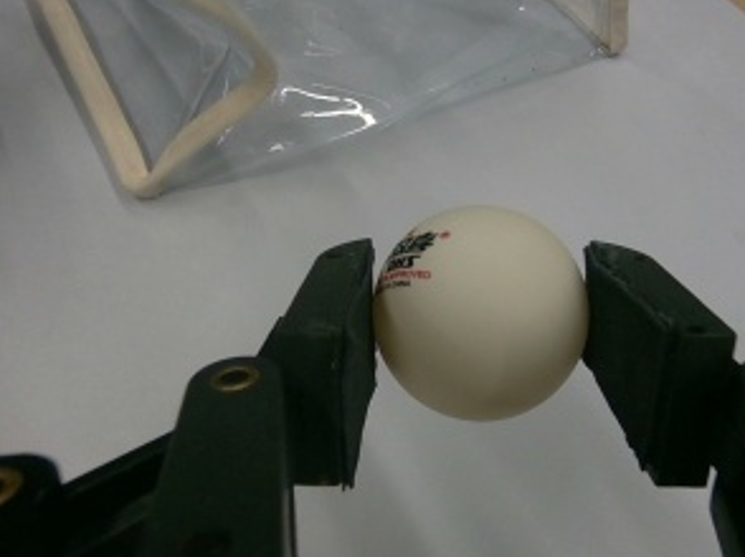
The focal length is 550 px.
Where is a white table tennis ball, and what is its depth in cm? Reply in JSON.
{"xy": [482, 302], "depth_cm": 8.1}
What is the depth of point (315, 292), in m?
0.082
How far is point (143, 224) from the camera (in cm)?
19.7
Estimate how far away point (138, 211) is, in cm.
19.9
